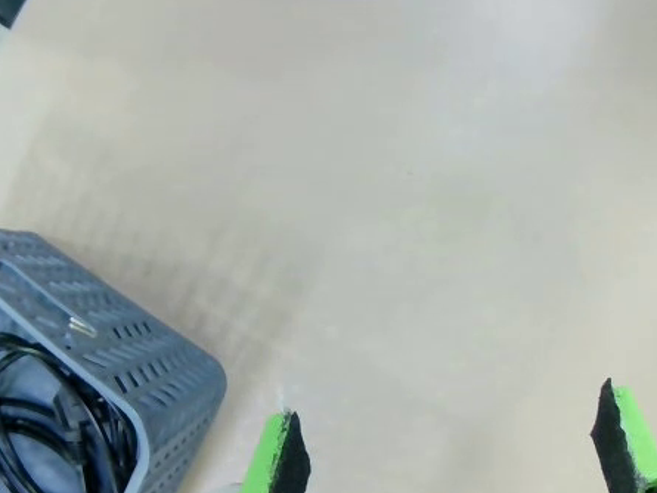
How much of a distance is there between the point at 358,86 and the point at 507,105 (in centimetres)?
9.2

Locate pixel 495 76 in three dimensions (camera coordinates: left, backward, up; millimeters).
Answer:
(-101, -305, 104)

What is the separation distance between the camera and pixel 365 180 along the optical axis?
319 mm

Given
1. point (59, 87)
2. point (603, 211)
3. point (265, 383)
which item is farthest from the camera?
point (59, 87)

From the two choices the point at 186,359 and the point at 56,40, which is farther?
the point at 56,40

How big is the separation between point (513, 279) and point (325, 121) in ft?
0.484

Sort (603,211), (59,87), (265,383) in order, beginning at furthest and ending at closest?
(59,87), (265,383), (603,211)

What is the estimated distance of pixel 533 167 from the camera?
302 mm

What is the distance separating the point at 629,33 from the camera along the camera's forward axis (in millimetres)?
289

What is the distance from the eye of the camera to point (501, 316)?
1.002 feet

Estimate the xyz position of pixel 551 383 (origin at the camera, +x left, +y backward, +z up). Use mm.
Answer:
(-136, -300, -82)

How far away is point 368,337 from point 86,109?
0.832 feet

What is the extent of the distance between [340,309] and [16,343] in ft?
0.731

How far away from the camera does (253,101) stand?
0.331 metres

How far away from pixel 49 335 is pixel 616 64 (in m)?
0.353

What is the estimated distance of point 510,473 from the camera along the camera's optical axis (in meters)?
0.303

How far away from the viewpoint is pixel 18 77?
0.365 m

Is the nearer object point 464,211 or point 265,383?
point 464,211

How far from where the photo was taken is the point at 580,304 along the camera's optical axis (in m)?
0.297

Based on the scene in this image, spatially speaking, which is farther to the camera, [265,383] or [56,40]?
[56,40]

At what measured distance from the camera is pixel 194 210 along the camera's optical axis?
0.338 meters

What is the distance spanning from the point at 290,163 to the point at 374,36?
0.096 m

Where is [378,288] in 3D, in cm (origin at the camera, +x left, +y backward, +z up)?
(-3.0, -31.8, -2.5)
